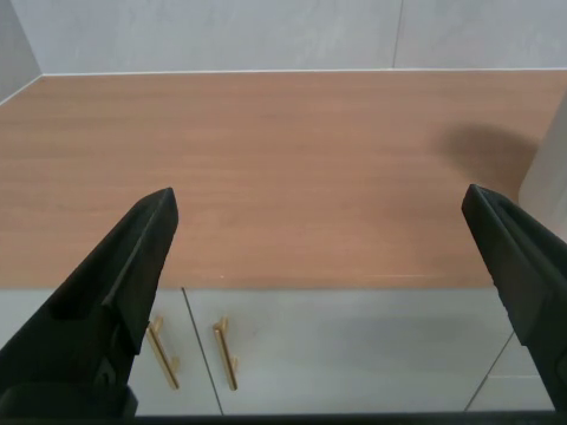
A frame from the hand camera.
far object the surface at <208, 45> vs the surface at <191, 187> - The surface at <208, 45>.
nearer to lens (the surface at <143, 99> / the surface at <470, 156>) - The surface at <470, 156>.
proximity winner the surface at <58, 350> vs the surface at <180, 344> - The surface at <58, 350>.
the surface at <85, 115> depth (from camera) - 69.9 cm.
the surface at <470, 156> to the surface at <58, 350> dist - 60.6 cm.
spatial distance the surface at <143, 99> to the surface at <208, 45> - 18.8 cm.
